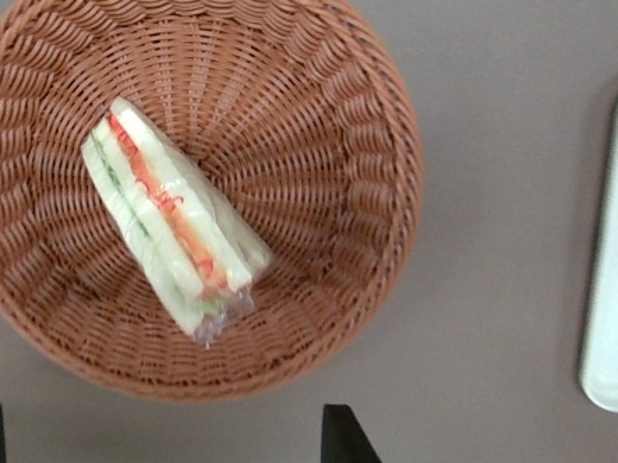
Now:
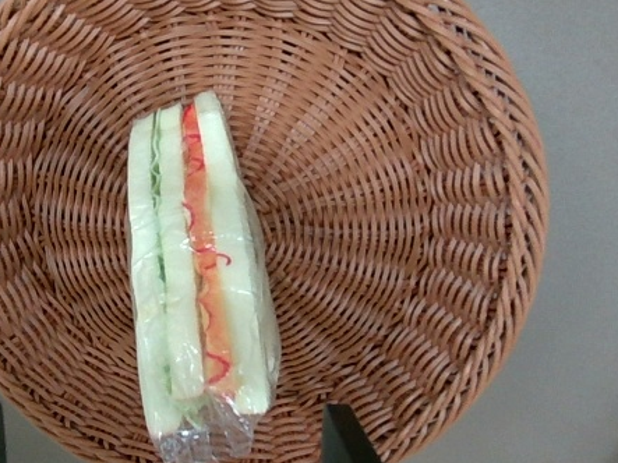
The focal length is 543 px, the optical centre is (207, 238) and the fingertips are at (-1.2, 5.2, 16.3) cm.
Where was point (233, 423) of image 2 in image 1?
[236, 299]
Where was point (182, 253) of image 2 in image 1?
[150, 211]
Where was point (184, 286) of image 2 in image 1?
[160, 230]
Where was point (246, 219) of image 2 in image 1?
[182, 167]
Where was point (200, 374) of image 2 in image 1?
[196, 277]
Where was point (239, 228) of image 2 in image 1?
[178, 174]
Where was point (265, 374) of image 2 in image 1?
[243, 258]
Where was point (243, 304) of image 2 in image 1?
[202, 219]
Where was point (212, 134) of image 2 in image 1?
[132, 125]
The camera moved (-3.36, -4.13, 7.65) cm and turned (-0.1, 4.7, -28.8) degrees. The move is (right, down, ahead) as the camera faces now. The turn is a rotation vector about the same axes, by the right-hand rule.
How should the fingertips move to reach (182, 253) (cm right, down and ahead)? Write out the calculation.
In image 1: (150, 211)
Lens distortion: small
Corrected for the turn = (150, 211) rotated by (0.1, -4.7, 28.8) degrees = (127, 174)
Shift in y = 174 - 253 = -79 px
Pixels from centre = 174 - 238 = -64 px
Depth = (focal length × move down - pixels from centre × move ahead) / shift = (543 × (-4.13) - (-64) × 7.65) / (-79) = (-2242.59 - (-489.6)) / (-79) = -1752.99 / (-79) = 22.2 cm
Right of the camera = (x - centre x) × depth / focal length = (182 - 207) × 22.2 / 543 = -1.0 cm
Down from the camera = (y - centre y) × depth / focal length = (253 - 238) × 22.2 / 543 = 0.6 cm
Offset = (right, down, depth) - fingertips = (-1.0, 0.6, 22.2) - (-1.2, 5.2, 16.3) = (0.2, -4.6, 5.9) cm
Between the fingers? no
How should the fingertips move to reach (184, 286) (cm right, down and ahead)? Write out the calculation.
In image 1: (160, 230)
Lens distortion: small
Corrected for the turn = (160, 230) rotated by (0.1, -4.7, 28.8) degrees = (127, 196)
Shift in y = 196 - 286 = -90 px
Pixels from centre = 196 - 238 = -42 px
Depth = (focal length × move down - pixels from centre × move ahead) / shift = (543 × (-4.13) - (-42) × 7.65) / (-90) = (-2242.59 - (-321.3)) / (-90) = -1921.29 / (-90) = 21.3 cm
Right of the camera = (x - centre x) × depth / focal length = (184 - 207) × 21.3 / 543 = -0.9 cm
Down from the camera = (y - centre y) × depth / focal length = (286 - 238) × 21.3 / 543 = 1.9 cm
Offset = (right, down, depth) - fingertips = (-0.9, 1.9, 21.3) - (-1.2, 5.2, 16.3) = (0.3, -3.3, 5.0) cm
Between the fingers? no
